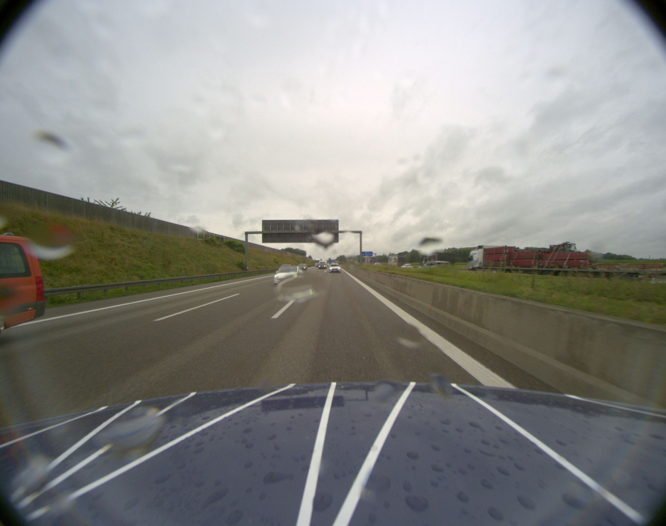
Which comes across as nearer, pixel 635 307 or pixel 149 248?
pixel 635 307

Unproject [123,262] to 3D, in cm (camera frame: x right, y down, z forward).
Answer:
(-1836, -26, 2042)

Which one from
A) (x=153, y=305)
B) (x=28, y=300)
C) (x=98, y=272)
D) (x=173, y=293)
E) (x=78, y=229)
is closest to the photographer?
(x=28, y=300)

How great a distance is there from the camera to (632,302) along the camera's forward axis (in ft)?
12.2

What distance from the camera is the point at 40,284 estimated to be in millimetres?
5480

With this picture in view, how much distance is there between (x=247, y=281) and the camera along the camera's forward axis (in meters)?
23.2

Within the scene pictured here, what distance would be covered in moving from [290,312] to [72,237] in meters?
23.1

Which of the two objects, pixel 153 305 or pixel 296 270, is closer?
pixel 153 305

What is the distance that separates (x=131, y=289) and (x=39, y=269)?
11.5 meters

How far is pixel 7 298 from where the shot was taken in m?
4.93

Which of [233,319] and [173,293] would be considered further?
[173,293]

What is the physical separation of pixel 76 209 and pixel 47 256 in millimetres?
25328

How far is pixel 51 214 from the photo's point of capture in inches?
765

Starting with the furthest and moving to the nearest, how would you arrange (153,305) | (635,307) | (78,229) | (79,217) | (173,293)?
(79,217) → (78,229) → (173,293) → (153,305) → (635,307)

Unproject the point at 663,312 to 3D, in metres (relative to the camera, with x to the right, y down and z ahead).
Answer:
(4.43, 0.63, 3.15)

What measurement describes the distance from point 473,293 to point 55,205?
1293 inches

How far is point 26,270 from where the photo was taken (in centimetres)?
553

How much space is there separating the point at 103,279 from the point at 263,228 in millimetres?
28039

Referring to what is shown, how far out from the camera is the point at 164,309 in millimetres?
9500

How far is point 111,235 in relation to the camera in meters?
23.4

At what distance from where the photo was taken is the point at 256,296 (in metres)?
12.6

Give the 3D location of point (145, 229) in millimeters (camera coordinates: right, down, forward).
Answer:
(-24994, -4817, 31007)

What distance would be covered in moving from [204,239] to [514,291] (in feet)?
149
